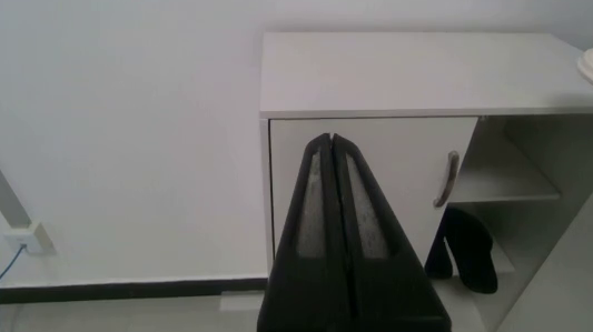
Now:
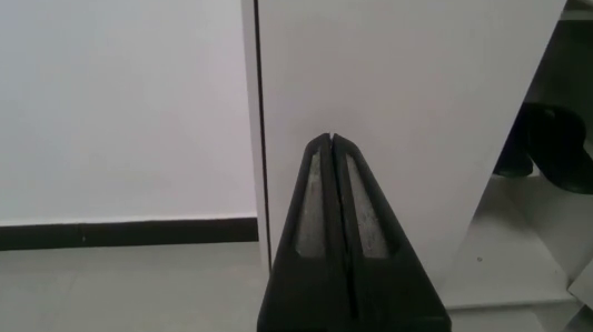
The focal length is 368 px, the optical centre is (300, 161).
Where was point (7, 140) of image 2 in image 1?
[85, 231]
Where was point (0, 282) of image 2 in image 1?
[71, 327]
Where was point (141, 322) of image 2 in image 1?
out of view
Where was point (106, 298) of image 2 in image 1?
out of view
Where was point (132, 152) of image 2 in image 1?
[175, 237]
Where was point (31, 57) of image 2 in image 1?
[110, 183]
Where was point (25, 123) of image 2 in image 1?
[99, 221]
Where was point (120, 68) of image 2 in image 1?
[171, 189]
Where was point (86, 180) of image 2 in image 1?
[138, 254]
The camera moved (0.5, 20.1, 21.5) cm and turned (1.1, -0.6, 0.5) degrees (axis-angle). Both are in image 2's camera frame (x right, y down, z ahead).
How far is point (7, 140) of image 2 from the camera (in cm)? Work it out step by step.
In image 1: (85, 231)
Lens distortion: small
With the camera's turn undone = (85, 231) rotated by (-1.1, 0.6, -0.5) degrees = (90, 240)
Disparity in y = 240 - 140 = 100 px
Pixels from centre = 240 - 161 = 79 px
Depth = (focal length * move down - pixels from centre * move ahead) / disparity = (368 * 20.1 - 79 * 21.5) / 100 = (7396.8 - 1698.5) / 100 = 5698.3 / 100 = 57.0 cm
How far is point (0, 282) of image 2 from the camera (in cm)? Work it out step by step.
In image 1: (71, 327)
Lens distortion: small
With the camera's turn undone = (71, 327) rotated by (-1.1, 0.6, -0.5) degrees = (76, 336)
Disparity in x = 76 - 0 = 76 px
Pixels from centre = 76 - 300 = -224 px
Depth = (focal length * move right - pixels from centre * move ahead) / disparity = (368 * 0.5 - (-224) * 21.5) / 76 = (184 - (-4816)) / 76 = 5000 / 76 = 65.8 cm
